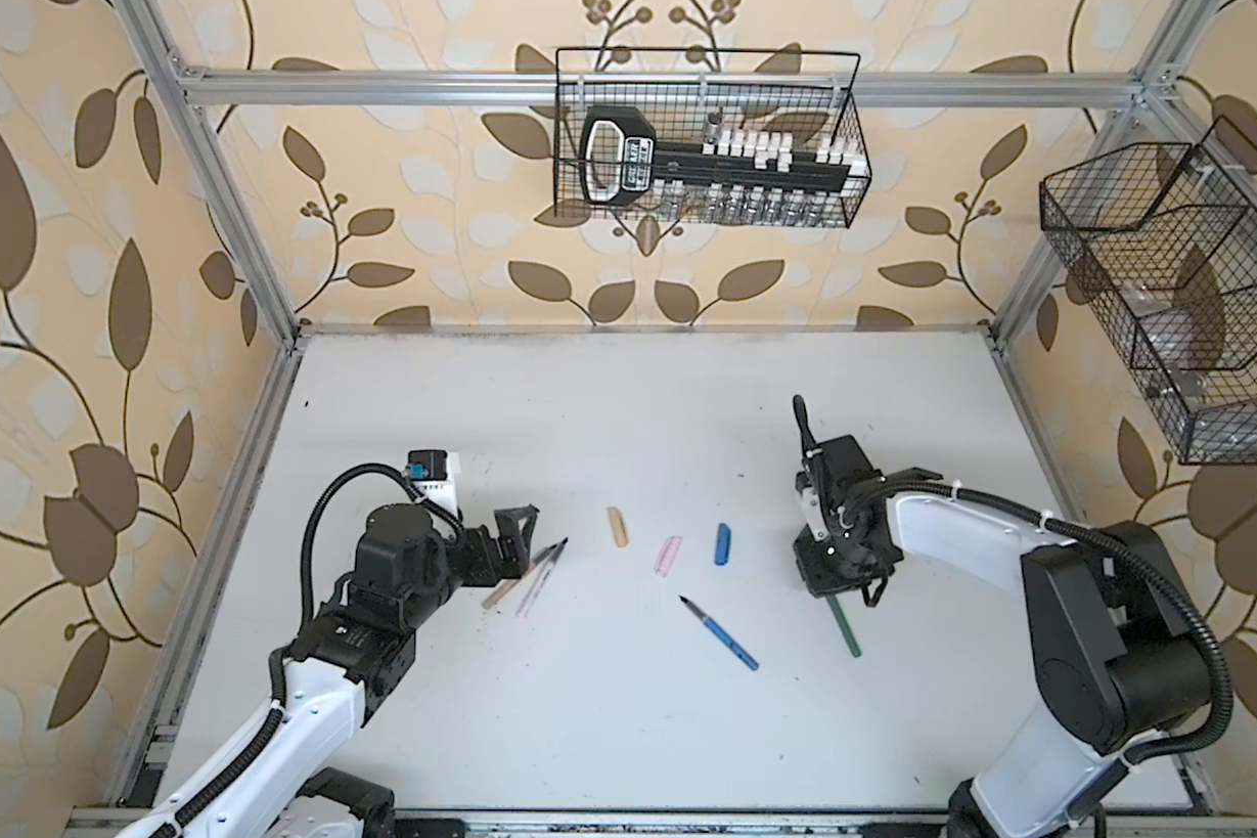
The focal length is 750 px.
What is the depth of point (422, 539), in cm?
63.8
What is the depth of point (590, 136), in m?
0.825
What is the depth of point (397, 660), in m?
0.616
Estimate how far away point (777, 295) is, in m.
1.209
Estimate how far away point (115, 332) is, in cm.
84.4
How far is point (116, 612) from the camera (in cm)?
85.6
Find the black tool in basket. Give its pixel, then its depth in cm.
(623, 156), 84.5 cm
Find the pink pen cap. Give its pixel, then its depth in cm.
(669, 550), 96.6 cm
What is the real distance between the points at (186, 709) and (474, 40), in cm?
85.5
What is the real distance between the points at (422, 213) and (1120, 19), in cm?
90.6
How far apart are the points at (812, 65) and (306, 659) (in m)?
0.854
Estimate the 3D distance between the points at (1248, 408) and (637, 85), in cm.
69.0
